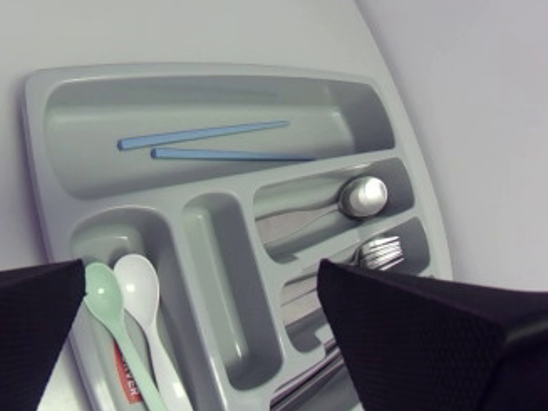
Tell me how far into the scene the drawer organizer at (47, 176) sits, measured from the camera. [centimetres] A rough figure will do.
17
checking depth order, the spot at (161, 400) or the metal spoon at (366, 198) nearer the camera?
spot at (161, 400)
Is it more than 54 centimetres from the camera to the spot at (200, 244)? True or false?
false
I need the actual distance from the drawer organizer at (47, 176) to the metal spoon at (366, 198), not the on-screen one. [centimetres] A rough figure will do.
30
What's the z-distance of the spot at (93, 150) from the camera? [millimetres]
224
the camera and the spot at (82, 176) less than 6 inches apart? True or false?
false
